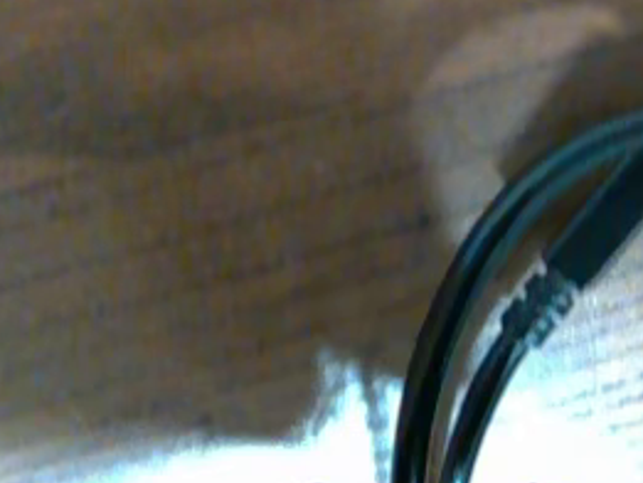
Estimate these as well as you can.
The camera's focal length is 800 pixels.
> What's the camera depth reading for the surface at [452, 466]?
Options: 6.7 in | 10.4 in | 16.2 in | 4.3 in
4.3 in
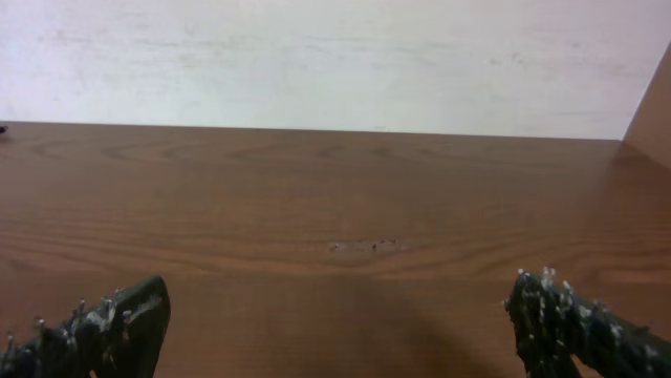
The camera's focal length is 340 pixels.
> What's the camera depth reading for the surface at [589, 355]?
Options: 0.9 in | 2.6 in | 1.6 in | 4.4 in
2.6 in
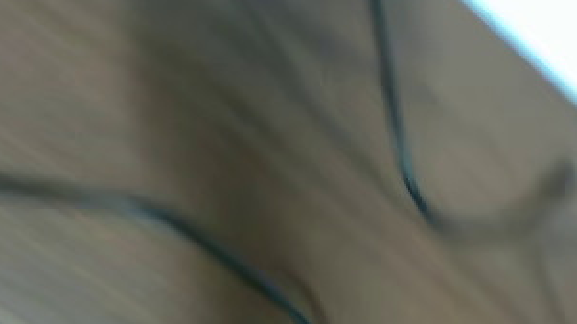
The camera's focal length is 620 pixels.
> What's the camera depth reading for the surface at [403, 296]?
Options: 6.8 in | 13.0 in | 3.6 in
13.0 in
